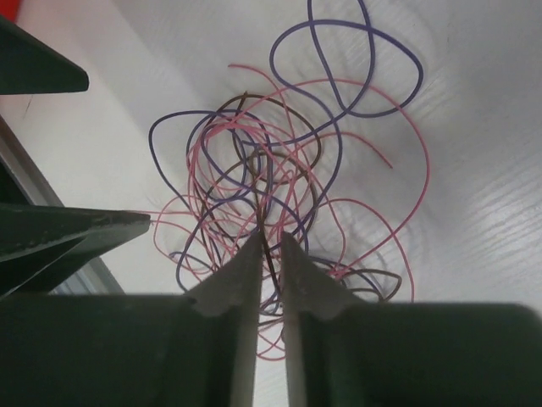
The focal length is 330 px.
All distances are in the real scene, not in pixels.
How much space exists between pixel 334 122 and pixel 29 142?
11.33 inches

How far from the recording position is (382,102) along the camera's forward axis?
16.4 cm

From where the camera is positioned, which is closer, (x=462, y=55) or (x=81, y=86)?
(x=462, y=55)

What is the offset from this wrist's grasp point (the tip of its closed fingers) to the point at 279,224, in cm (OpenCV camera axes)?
(0.6, -0.4, 6.0)

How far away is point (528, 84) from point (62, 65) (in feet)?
0.721

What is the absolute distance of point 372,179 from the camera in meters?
0.178

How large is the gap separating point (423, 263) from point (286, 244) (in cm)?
9.2

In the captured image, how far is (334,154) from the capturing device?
0.182 m

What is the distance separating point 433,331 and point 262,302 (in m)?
0.211

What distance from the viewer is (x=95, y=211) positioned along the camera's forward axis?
0.415 ft

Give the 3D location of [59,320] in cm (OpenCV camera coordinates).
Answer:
(-2.1, 1.2, 3.3)

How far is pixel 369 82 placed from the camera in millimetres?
164

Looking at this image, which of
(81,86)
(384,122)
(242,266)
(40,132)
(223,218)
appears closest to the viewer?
(242,266)

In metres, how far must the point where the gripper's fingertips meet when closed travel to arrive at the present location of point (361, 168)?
0.068

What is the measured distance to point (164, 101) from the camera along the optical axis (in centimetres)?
22.1

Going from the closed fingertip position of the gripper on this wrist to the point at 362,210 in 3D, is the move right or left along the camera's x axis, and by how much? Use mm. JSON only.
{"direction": "right", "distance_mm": 52}

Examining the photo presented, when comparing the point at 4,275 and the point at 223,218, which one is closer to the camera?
the point at 4,275

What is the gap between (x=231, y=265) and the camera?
10.6cm

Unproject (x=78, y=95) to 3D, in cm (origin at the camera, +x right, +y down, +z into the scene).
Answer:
(-15.0, -8.3, 25.5)

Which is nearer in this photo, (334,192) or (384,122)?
(384,122)

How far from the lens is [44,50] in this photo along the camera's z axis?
160 millimetres

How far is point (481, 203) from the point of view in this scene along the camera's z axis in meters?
0.158

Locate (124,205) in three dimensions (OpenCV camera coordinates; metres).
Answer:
(-0.121, 0.002, 0.269)

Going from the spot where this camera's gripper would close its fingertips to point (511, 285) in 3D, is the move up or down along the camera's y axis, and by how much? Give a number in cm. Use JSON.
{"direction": "down", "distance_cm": 2.3}

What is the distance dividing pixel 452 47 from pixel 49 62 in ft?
0.633

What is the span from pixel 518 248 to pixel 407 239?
5.0 cm

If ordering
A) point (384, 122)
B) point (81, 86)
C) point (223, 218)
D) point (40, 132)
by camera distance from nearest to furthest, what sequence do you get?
point (384, 122) → point (81, 86) → point (223, 218) → point (40, 132)
